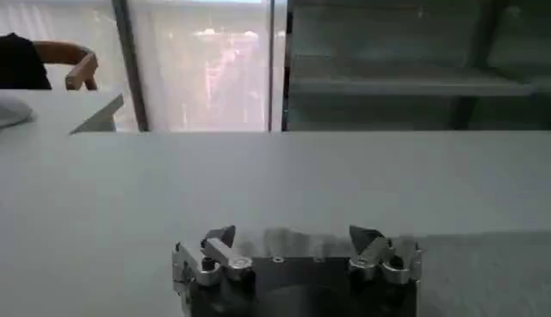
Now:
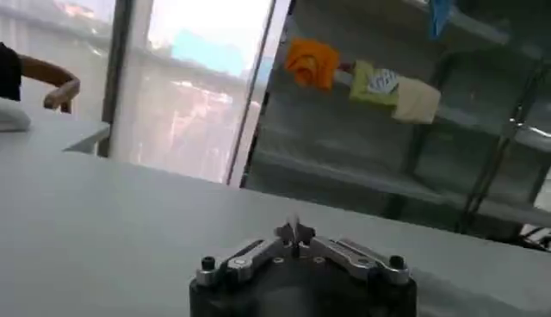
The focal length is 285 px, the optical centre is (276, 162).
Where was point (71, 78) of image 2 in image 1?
[85, 53]
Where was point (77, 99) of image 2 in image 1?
[98, 73]
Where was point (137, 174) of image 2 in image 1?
[153, 143]
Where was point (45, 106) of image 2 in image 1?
[67, 88]
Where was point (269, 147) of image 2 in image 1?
[304, 75]
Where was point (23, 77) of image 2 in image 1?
[45, 64]
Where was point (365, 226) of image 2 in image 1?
[447, 147]
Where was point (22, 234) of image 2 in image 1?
[17, 255]
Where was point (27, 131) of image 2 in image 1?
[29, 121]
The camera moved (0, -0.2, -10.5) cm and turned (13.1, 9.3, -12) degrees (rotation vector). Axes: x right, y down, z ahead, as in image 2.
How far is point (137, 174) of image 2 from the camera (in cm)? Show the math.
In image 1: (153, 143)
Lens distortion: small
Without the rotation = (153, 143) rotated by (-13.1, -9.3, 12) degrees = (94, 177)
Disparity in x = 94 - 137 = -43 px
Pixels from centre = 94 - 276 = -182 px
Depth = (focal length * move right - pixels from centre * move ahead) / disparity = (285 * 0 - (-182) * (-10.5)) / (-43) = (0 - 1911) / (-43) = -1911 / (-43) = 44.4 cm
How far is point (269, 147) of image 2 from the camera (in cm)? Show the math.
In image 1: (304, 75)
Lens distortion: small
Without the rotation = (304, 75) rotated by (-13.1, -9.3, 12) degrees = (268, 145)
Disparity in y = 145 - 147 = -2 px, too small to triangulate
Depth by eye: about 114.4 cm
